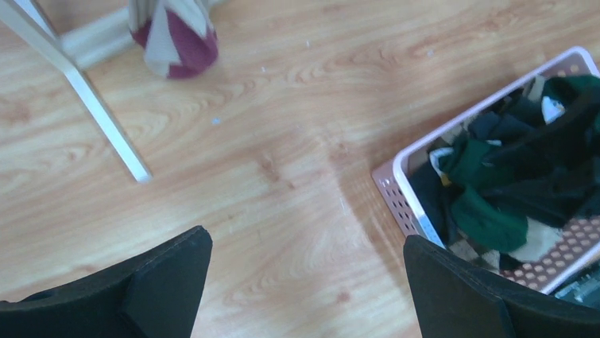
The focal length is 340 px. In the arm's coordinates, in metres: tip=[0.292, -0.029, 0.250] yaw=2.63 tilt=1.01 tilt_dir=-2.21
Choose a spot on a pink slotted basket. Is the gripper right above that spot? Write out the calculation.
Pink slotted basket: pixel (589, 234)
Where the gripper would land: (263, 236)
Error right in the picture ≈ 0.379 m
Error up in the picture ≈ 0.011 m
Picture right, in the arm's axes = (cos(yaw), sin(yaw)) = (cos(2.63), sin(2.63)) = (-0.872, 0.490)
Picture up, in the arm's axes = (-sin(yaw), cos(yaw)) = (-0.490, -0.872)
Move = error right * picture right + error up * picture up = 0.379 * (-0.872, 0.490) + 0.011 * (-0.490, -0.872) = (-0.336, 0.176) m
Target = tip + move = (0.292, -0.029) + (-0.336, 0.176) = (-0.044, 0.147) m
Distance to move = sqrt((-0.336)^2 + 0.176^2) = 0.379 m
Lined up (within 0.02 m)? 0.379 >= 0.02, so no
